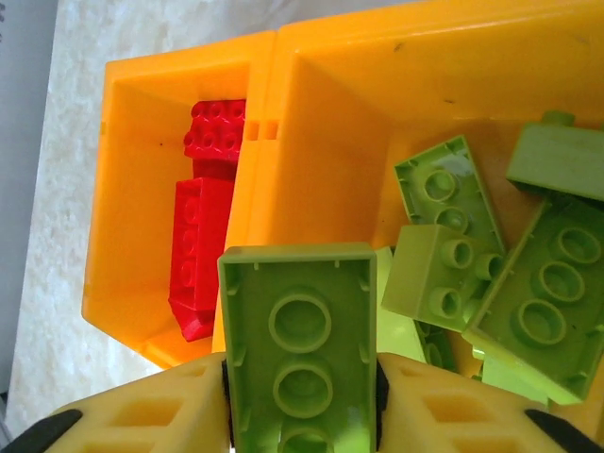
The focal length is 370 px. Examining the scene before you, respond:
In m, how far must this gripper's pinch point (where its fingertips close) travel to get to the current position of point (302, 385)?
0.010

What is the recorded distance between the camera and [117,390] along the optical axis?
7.1cm

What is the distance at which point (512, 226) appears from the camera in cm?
14.5

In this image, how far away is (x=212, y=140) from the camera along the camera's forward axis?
0.193 m

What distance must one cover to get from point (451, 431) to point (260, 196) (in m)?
0.090

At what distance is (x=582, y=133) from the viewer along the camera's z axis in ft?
0.360

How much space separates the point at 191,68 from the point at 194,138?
0.166 feet

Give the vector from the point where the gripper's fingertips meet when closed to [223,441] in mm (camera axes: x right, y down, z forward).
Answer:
(-17, 9, -15)

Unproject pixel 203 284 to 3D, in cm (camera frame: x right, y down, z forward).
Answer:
(-4.9, 2.7, 18.4)

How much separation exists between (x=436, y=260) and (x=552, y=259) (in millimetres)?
35

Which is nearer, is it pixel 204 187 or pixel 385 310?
pixel 385 310

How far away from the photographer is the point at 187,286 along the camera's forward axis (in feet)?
0.631

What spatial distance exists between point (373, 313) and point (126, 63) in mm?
177

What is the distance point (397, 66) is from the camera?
0.115 metres

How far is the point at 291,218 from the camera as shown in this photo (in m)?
0.131

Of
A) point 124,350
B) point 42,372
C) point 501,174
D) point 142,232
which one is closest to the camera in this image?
point 501,174

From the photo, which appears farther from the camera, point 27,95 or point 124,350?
point 27,95

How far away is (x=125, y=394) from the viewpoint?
0.225 ft

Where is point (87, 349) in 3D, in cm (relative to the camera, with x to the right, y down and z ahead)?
(-21.9, 12.1, 37.5)

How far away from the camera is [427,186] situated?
157 mm

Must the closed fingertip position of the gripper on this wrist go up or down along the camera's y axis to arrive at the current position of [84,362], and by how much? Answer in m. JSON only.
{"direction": "down", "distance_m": 0.100}

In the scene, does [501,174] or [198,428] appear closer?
[198,428]

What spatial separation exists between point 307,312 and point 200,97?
5.91 inches

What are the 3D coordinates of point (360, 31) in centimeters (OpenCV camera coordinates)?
(1.7, -5.7, 10.5)

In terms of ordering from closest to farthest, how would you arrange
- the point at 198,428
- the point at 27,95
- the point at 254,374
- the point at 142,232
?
the point at 198,428
the point at 254,374
the point at 142,232
the point at 27,95

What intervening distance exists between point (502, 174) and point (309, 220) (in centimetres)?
8.1

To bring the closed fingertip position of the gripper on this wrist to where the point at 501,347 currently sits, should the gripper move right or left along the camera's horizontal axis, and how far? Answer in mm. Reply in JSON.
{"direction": "right", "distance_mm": 58}
